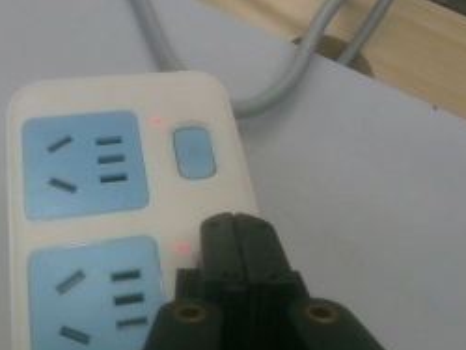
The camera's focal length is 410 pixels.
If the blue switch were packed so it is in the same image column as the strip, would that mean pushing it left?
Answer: yes
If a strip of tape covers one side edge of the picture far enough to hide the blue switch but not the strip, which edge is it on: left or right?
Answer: right
